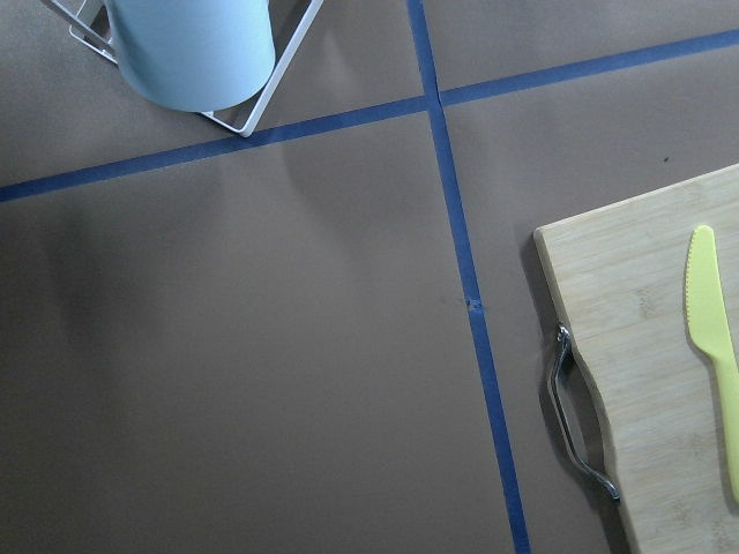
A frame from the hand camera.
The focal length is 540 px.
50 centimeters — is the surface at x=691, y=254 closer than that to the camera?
Yep
